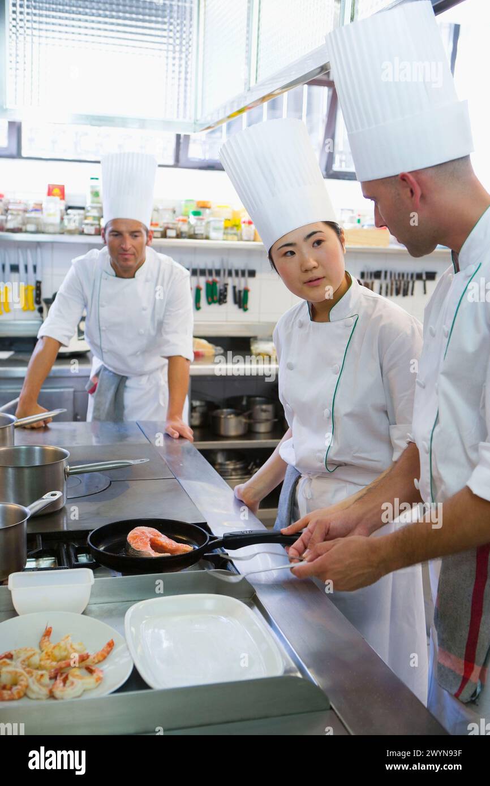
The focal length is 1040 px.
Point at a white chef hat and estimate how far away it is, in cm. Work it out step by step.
Pixel: (278, 177)
Opposite edges: (252, 126), (300, 225)
Size in the image = sqrt((300 - 252)^2 + (225 - 126)^2) = 110 px
Actual size ≈ 27.8 cm
Depth = focal length * actual size / size in the image = 1040 * 27.8 / 110 = 262.8 cm
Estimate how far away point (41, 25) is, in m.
3.12
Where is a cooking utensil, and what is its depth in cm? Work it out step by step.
Pixel: (180, 533)
Opposite edges: (90, 548), (296, 538)
Size in the image = sqrt((296 - 90)^2 + (548 - 538)^2) = 206 px
Actual size ≈ 42.3 cm
Depth = focal length * actual size / size in the image = 1040 * 42.3 / 206 = 213.6 cm
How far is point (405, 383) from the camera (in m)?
2.50
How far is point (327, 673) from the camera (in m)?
1.77
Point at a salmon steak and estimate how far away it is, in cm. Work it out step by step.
Pixel: (153, 544)
Opposite edges: (126, 540), (192, 549)
Size in the image = sqrt((192 - 126)^2 + (549 - 540)^2) = 67 px
Actual size ≈ 13.5 cm
Depth = focal length * actual size / size in the image = 1040 * 13.5 / 67 = 209.6 cm
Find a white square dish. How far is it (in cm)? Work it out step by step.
Pixel: (200, 641)
Opposite edges: (126, 634), (280, 651)
Size in the image = sqrt((280 - 126)^2 + (651 - 634)^2) = 155 px
Actual size ≈ 27.3 cm
Depth = focal length * actual size / size in the image = 1040 * 27.3 / 155 = 183.2 cm
